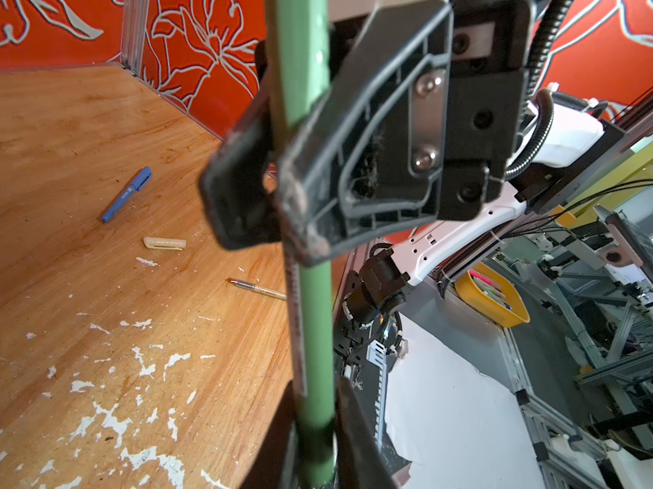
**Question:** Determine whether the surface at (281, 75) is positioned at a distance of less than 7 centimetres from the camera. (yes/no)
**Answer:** yes

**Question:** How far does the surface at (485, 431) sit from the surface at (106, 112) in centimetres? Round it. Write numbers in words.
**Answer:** ninety-five centimetres

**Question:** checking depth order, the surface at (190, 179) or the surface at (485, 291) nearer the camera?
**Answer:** the surface at (190, 179)

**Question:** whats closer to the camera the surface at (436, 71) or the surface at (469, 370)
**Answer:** the surface at (436, 71)

